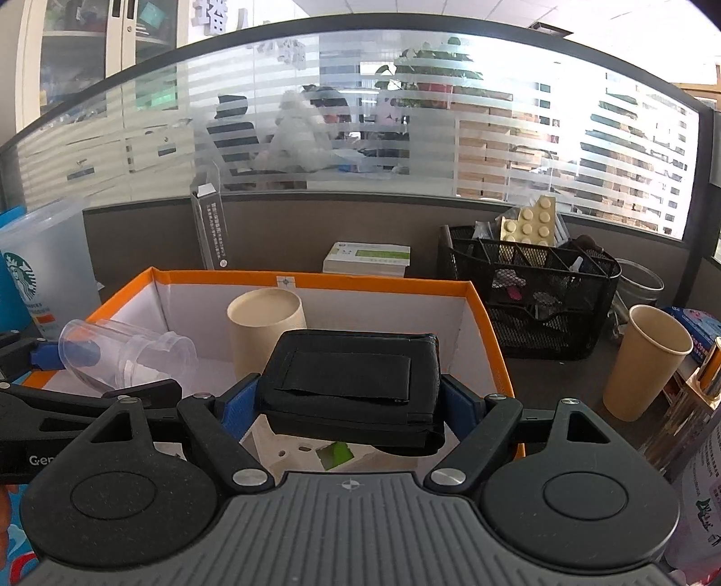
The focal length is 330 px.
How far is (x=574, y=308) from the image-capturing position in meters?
0.285

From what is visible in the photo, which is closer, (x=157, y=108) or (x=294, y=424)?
(x=294, y=424)

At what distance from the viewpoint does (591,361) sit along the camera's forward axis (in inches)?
11.90

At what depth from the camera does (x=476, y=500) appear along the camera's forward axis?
51 millimetres

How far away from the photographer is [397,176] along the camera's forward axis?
1.195 ft

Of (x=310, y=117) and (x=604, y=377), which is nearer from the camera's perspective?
(x=604, y=377)

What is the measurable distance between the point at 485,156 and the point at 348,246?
7.62 inches

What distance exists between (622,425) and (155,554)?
0.352 m

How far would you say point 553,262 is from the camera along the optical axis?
32.1 cm

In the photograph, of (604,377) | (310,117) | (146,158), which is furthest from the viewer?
(146,158)

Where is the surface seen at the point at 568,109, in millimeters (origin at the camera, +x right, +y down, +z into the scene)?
(252, -217, 277)

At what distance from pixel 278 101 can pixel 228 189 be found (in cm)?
13.4

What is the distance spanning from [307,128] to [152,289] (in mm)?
245

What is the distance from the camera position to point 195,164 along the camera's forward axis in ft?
1.304

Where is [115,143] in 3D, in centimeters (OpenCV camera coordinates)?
(-36.6, -24.5, 39.4)

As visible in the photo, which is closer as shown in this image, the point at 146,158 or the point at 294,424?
the point at 294,424

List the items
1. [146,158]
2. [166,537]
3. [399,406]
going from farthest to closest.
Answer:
[146,158] > [399,406] > [166,537]

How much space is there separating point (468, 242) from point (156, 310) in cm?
31.9

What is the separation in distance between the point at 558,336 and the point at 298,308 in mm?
268

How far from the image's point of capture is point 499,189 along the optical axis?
0.346 m

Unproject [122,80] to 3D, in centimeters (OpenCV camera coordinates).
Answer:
(-33.7, -32.9, 33.8)

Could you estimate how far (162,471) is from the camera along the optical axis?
53 millimetres

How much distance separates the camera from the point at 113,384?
14.2 cm
